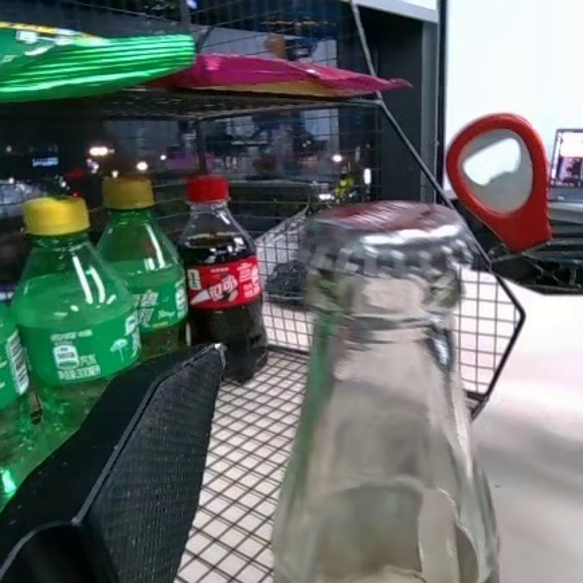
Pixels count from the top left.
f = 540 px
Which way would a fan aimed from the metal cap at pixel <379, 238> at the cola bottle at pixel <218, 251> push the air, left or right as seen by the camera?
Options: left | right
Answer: left
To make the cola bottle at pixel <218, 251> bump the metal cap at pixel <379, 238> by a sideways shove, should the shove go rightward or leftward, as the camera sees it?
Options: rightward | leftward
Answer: rightward
